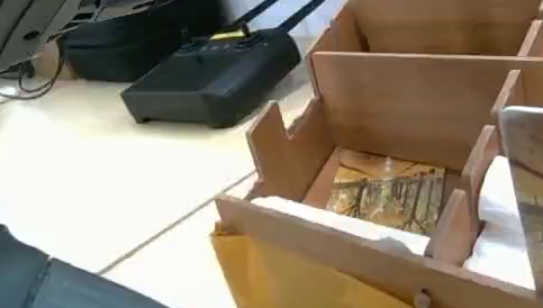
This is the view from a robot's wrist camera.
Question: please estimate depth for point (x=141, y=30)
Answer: Around 736mm.

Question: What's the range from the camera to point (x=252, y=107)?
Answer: Around 473mm.

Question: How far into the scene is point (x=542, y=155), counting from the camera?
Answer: Around 78mm.

